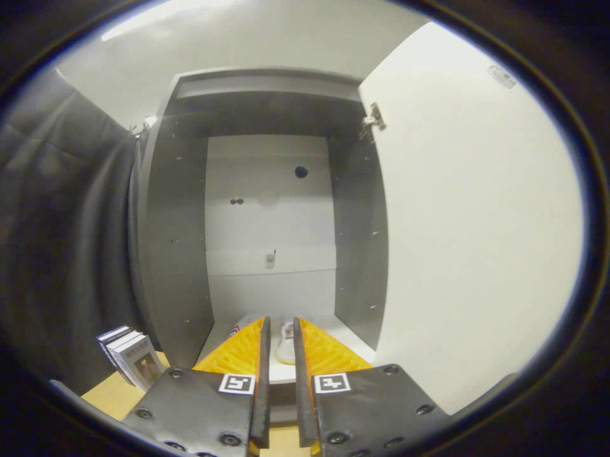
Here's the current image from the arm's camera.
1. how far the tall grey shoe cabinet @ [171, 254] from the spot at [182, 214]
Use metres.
Around 0.096 metres, point to point.
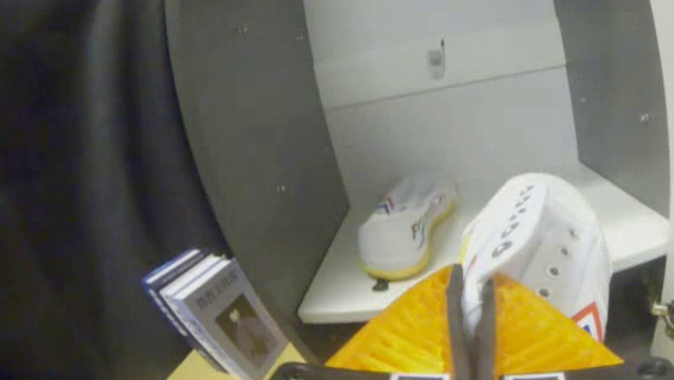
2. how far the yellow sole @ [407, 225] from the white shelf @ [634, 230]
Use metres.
Around 0.207 metres, point to point.
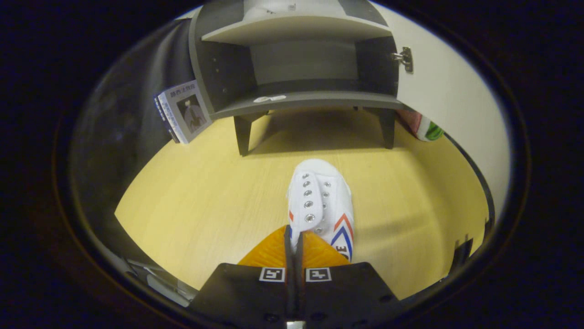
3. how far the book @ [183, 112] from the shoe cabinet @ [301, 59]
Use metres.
Around 0.442 metres, point to point.
